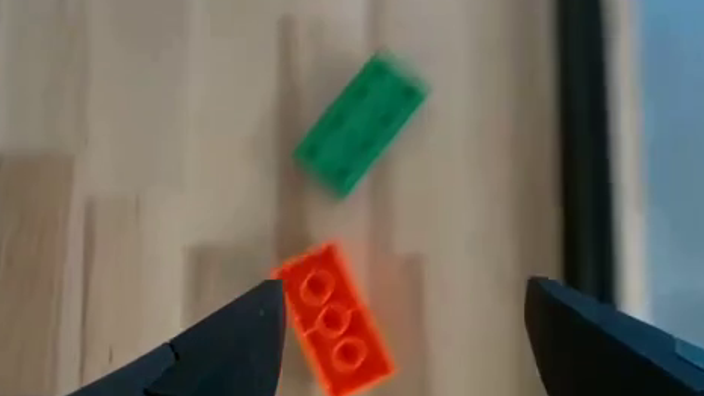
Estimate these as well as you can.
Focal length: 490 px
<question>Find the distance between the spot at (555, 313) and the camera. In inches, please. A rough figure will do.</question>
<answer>4 in</answer>
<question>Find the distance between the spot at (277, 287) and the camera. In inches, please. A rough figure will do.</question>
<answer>4 in</answer>
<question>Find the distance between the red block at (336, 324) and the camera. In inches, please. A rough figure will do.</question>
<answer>8 in</answer>
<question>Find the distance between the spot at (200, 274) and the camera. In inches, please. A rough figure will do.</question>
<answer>9 in</answer>
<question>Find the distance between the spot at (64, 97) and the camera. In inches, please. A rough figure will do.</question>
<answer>9 in</answer>
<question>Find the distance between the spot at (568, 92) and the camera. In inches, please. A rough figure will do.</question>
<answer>10 in</answer>
